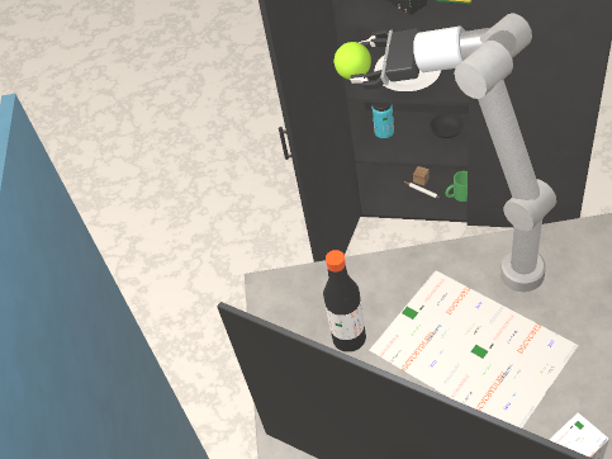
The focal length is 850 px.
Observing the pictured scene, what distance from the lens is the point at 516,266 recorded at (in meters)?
1.496

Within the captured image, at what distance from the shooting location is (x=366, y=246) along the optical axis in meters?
2.787

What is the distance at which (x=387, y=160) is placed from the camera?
2.652 m

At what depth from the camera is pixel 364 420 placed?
1028 mm

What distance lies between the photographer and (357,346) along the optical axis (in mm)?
1485

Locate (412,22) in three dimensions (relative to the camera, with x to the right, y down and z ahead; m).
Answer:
(0.280, -0.543, 2.250)

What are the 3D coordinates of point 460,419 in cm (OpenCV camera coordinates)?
(16.4, 20.1, 89.0)

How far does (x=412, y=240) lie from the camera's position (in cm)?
277.8

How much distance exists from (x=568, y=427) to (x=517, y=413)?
11.6 centimetres

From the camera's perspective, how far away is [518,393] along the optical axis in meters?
1.390

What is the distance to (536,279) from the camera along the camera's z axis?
4.903 feet

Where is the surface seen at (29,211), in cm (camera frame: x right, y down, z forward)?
(-38.9, -2.5, 125.3)

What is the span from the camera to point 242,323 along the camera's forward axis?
1005mm
